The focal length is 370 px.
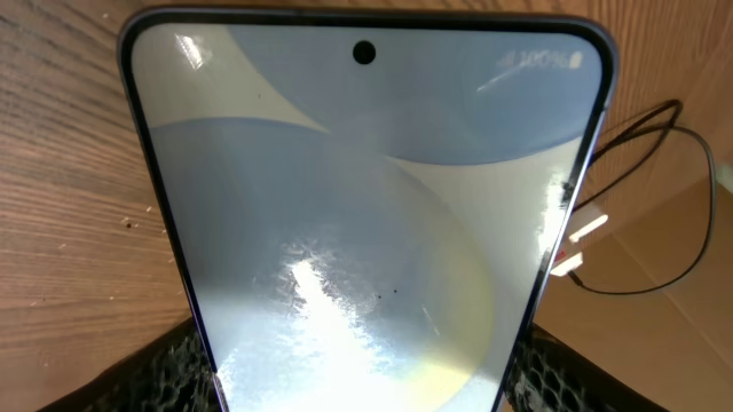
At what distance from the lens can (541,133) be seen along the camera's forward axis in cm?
6.1

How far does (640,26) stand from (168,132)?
25.9 centimetres

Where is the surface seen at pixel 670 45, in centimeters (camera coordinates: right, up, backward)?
(20.1, 10.7, -24.4)

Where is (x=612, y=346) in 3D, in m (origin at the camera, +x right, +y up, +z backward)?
(0.514, -0.294, -0.774)

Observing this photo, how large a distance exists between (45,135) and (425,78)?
126mm

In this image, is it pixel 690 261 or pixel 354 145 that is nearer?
pixel 354 145

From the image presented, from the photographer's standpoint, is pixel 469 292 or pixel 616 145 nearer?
pixel 469 292

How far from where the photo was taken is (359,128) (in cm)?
6.2

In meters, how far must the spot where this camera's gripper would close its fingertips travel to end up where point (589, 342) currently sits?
0.89

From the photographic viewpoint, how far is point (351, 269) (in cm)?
7.6

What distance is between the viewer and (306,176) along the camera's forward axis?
0.217 ft

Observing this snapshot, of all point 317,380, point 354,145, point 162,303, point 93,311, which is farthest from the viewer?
point 162,303

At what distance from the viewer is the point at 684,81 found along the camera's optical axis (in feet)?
1.00

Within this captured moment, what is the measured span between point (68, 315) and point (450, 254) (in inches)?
8.81

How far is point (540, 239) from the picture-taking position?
0.07 m

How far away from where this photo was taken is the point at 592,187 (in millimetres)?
447

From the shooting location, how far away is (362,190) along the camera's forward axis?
0.221ft

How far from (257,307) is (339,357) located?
24mm

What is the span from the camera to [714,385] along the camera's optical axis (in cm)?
68.5

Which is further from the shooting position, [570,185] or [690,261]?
[690,261]

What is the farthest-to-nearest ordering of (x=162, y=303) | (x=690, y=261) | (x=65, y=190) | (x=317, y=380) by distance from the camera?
(x=690, y=261) > (x=162, y=303) > (x=65, y=190) > (x=317, y=380)

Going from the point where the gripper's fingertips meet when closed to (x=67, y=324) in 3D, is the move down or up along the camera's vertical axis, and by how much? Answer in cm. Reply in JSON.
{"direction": "down", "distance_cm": 3.2}

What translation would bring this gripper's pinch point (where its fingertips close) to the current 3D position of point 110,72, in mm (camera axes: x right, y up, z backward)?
(-76, 74, -15)

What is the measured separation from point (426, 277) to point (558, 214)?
27mm

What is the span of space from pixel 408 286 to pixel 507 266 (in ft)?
0.07

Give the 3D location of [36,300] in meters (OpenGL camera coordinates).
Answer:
(-0.161, -0.045, -0.178)

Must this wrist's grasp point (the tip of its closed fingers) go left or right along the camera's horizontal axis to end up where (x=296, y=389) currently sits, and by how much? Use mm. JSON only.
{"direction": "left", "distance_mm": 18}
